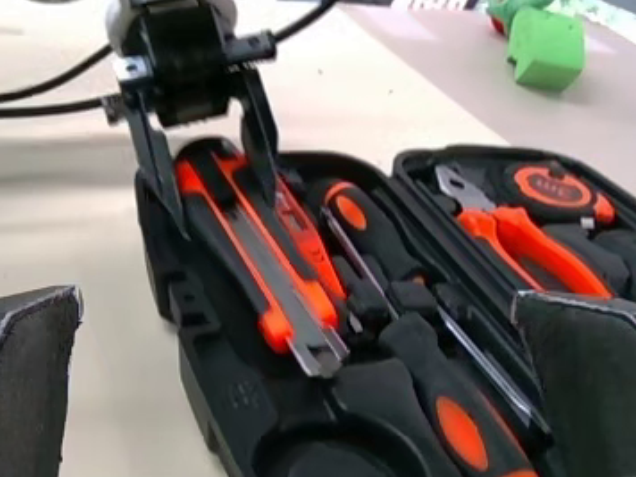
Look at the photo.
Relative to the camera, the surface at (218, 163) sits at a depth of 12.9 inches.
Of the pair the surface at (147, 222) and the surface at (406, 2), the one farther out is the surface at (406, 2).
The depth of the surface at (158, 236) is 12.1 inches.
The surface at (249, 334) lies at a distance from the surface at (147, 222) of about 3.0 inches.
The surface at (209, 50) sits 12.0 inches from the camera.
